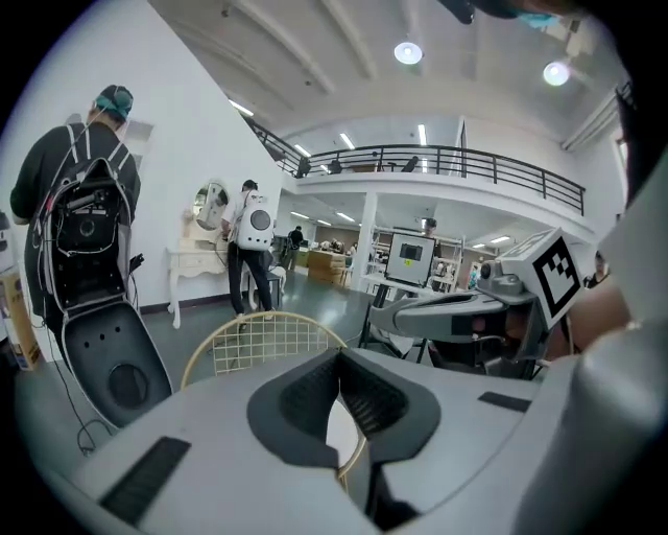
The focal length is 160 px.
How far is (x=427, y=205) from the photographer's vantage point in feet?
10.766

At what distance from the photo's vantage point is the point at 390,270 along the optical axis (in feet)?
4.958

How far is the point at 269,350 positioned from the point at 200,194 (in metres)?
1.833

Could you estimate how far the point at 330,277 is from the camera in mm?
3935

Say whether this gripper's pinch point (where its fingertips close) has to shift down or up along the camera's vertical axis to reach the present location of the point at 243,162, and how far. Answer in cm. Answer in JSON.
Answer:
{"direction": "up", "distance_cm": 148.9}

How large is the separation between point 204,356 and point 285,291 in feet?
6.410

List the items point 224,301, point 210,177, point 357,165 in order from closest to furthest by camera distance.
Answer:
point 210,177 → point 224,301 → point 357,165

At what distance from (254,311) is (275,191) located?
183.2 cm

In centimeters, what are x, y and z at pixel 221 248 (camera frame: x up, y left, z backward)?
(25.0, 124.7, -149.3)

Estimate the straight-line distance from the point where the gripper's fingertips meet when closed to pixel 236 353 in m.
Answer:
1.464

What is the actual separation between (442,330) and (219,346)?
1.603m

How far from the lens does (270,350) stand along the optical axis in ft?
4.372

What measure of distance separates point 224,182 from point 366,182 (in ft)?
9.259

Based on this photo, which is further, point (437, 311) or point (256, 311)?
point (256, 311)

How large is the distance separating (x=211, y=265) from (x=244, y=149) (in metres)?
1.573

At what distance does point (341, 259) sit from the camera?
4.212 m

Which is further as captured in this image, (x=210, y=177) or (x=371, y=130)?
(x=371, y=130)

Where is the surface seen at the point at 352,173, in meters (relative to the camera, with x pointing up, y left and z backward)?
(2.256, -0.369, -3.319)

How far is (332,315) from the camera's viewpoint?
2.260 meters

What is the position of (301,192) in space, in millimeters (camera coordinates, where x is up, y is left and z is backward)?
(2250, 1010, -4204)

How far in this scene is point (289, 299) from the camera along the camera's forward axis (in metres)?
2.523

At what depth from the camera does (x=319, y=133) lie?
4.923 metres

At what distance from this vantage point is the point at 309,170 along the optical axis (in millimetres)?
4614

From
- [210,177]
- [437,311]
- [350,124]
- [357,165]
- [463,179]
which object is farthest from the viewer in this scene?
[350,124]

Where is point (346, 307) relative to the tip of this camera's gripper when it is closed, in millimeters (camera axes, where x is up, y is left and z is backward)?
(-563, -154, -2496)

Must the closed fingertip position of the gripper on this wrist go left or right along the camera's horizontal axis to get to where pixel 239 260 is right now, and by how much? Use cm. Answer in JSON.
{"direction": "left", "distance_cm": 101.3}

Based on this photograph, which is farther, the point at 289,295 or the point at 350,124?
the point at 350,124
